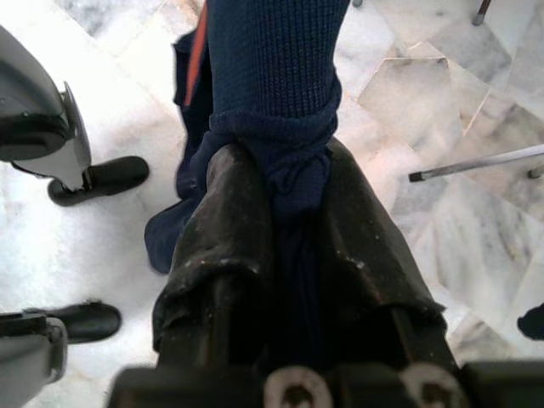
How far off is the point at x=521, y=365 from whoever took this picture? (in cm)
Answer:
About 6.4 cm.
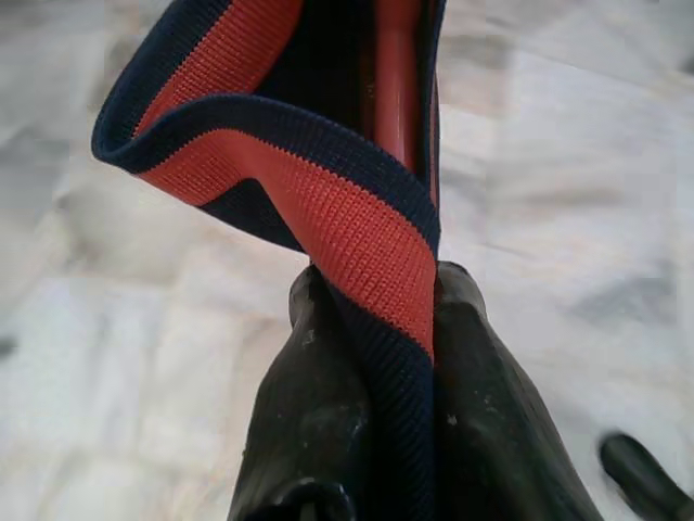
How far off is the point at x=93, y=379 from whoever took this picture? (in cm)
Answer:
About 71.7 cm.
